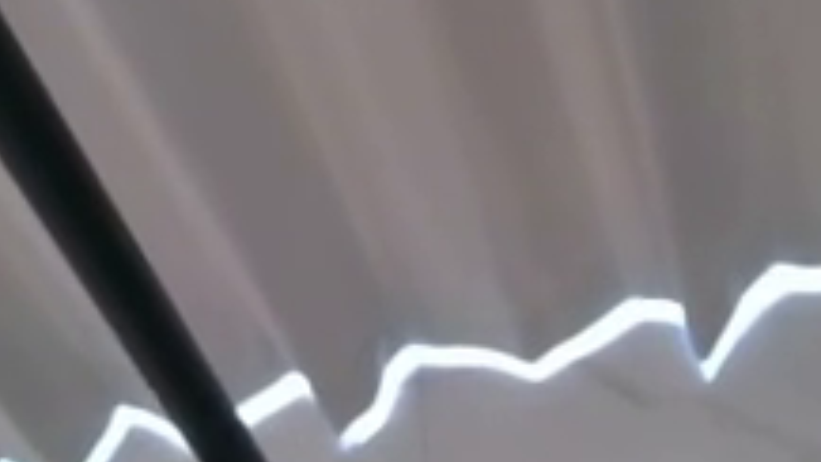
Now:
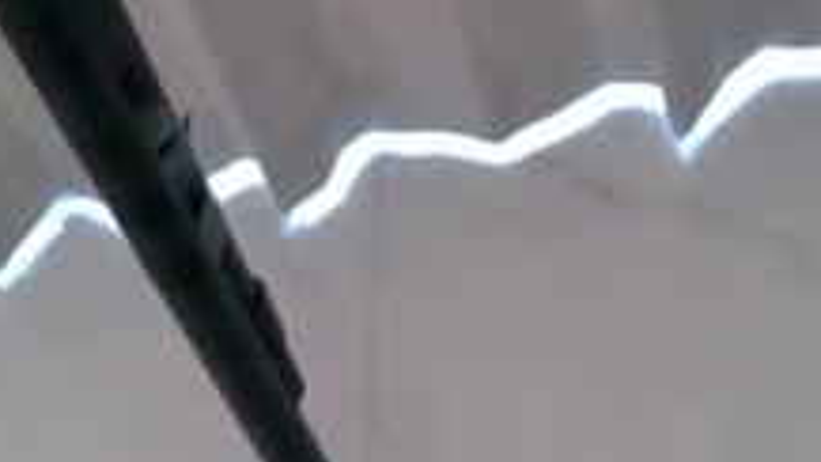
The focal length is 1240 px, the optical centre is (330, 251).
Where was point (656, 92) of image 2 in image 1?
[676, 307]
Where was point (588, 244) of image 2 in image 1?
[626, 454]
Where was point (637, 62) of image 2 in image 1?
[656, 275]
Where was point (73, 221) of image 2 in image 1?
[136, 433]
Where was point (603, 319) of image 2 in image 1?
out of view
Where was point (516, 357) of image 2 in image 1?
out of view
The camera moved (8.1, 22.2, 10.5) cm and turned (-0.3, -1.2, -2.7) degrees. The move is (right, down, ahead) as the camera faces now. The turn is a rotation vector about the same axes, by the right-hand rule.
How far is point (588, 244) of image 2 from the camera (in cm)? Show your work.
Match in image 1: (626, 454)
Lens distortion: small
Corrected for the turn = (626, 454) rotated by (0.3, 1.2, 2.7) degrees = (644, 463)
Disparity in y = 463 - 244 = 219 px
Pixels from centre = 463 - 251 = 212 px
Depth = (focal length * move down - pixels from centre * move ahead) / disparity = (1240 * 22.2 - 212 * 10.5) / 219 = (27528 - 2226) / 219 = 25302 / 219 = 115.5 cm
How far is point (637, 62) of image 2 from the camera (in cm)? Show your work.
Match in image 1: (656, 275)
Lens distortion: small
Corrected for the turn = (656, 275) rotated by (0.3, 1.2, 2.7) degrees = (683, 285)
Disparity in y = 285 - 62 = 223 px
Pixels from centre = 285 - 251 = 34 px
Depth = (focal length * move down - pixels from centre * move ahead) / disparity = (1240 * 22.2 - 34 * 10.5) / 223 = (27528 - 357) / 223 = 27171 / 223 = 121.8 cm
